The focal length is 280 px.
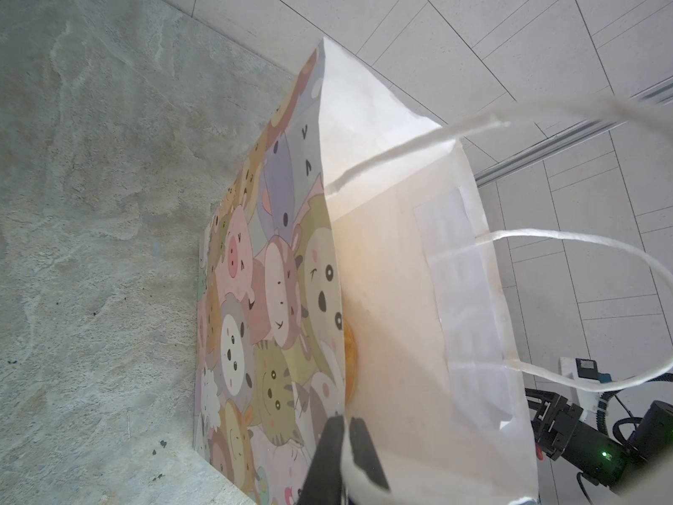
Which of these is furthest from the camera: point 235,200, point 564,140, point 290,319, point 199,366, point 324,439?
point 564,140

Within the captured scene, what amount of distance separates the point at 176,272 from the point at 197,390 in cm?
11.9

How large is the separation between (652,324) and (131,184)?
0.937 m

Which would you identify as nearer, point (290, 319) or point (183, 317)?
point (290, 319)

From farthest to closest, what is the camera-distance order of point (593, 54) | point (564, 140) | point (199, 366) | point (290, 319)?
point (564, 140)
point (593, 54)
point (199, 366)
point (290, 319)

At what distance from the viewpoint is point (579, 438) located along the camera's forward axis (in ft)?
1.211

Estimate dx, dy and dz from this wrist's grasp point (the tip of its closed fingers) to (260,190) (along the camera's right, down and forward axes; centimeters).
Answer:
(-4.7, -8.9, 7.9)

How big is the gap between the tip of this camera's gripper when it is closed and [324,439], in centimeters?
1.7

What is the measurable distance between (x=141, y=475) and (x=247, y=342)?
0.199 meters

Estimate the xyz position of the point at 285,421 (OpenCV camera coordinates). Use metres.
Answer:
(-0.023, 0.072, 0.126)

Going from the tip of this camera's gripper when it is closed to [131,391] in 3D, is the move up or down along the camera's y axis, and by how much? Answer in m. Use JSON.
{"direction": "down", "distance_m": 0.066}

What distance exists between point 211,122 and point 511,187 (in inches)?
32.23

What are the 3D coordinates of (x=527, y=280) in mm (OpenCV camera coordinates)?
(525, 74, 755)

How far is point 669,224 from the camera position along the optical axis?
1.883ft

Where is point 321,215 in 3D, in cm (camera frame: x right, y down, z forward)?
(-0.6, -1.3, 10.9)

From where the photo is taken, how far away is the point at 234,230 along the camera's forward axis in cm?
21.2

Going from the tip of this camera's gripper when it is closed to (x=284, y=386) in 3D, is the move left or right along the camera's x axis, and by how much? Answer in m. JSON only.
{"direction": "left", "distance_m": 0.026}

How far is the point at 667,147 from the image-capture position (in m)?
0.603

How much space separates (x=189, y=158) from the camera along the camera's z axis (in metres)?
0.352

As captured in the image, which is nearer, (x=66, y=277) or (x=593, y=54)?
(x=66, y=277)

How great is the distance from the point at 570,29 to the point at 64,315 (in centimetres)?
79.2

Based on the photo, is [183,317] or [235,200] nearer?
[235,200]

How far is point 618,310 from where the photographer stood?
1.987ft

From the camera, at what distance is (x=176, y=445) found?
27.2 centimetres

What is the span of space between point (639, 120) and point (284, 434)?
36.61 inches

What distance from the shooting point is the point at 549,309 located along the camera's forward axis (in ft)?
2.309

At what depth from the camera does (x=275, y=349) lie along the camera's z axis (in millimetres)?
139
